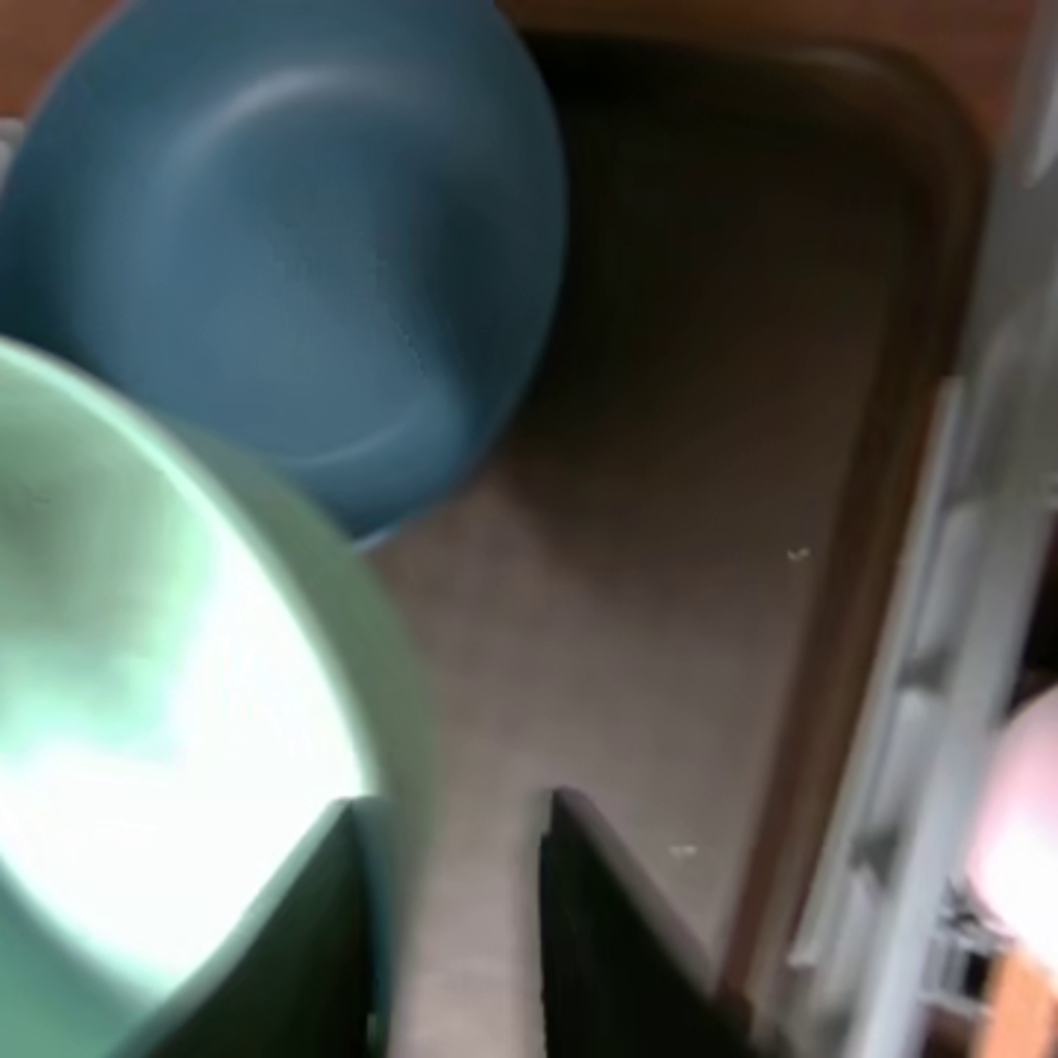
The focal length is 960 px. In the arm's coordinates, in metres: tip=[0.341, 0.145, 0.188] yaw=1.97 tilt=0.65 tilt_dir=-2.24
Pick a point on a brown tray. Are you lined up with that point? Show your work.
Brown tray: at (639, 586)
Spot straight below the gripper: (671, 726)
Gap right in the picture ≈ -0.009 m
Gap up in the picture ≈ 0.041 m
Picture right, in the arm's axes = (cos(yaw), sin(yaw)) = (cos(1.97), sin(1.97)) = (-0.389, 0.921)
Picture up, in the arm's axes = (-sin(yaw), cos(yaw)) = (-0.921, -0.389)
Move = gap right × picture right + gap up × picture up = -0.009 × (-0.389, 0.921) + 0.041 × (-0.921, -0.389) = (-0.034, -0.024) m
New position = tip + move = (0.341, 0.145) + (-0.034, -0.024) = (0.307, 0.121) m
Distance to move = √((-0.034)² + (-0.024)²) = 0.042 m
Lined up (within 0.02 m)? 0.042 ≥ 0.02, so no
